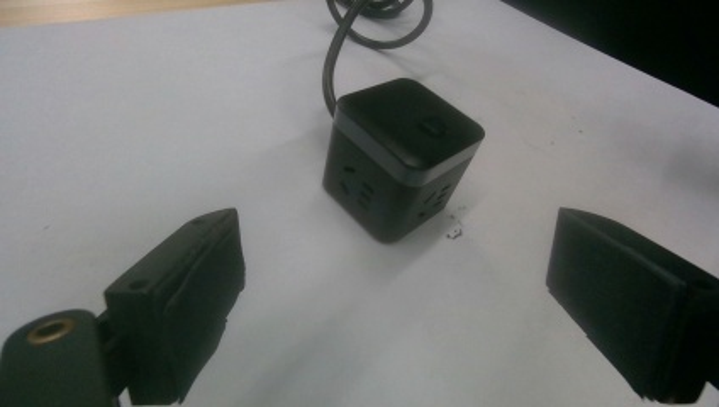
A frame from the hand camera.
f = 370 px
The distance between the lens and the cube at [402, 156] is 6.3in.
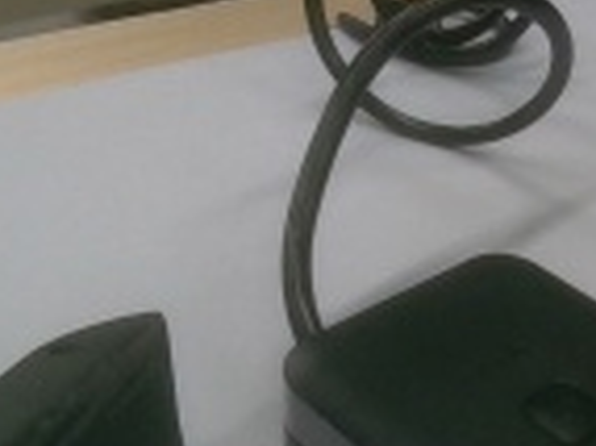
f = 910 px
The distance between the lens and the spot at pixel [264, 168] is 12.6in.
